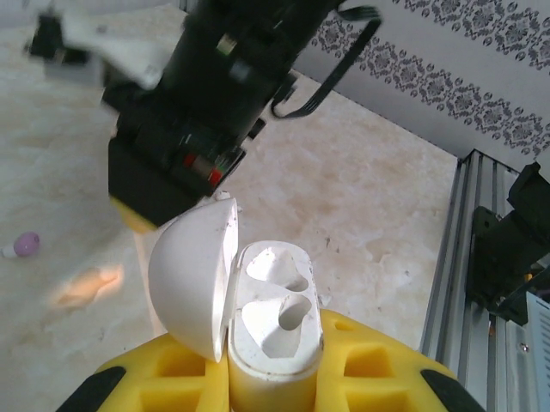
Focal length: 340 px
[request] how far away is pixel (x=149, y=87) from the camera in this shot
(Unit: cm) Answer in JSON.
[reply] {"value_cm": 17.3}
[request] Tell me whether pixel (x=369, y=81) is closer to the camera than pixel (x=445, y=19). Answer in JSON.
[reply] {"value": false}
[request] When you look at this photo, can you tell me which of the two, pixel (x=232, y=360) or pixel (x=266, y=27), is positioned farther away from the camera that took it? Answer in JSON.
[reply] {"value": "pixel (x=266, y=27)"}
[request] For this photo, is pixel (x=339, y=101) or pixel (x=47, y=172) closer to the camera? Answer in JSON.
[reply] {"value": "pixel (x=47, y=172)"}
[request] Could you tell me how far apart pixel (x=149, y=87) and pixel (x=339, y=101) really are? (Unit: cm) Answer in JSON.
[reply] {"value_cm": 55.0}
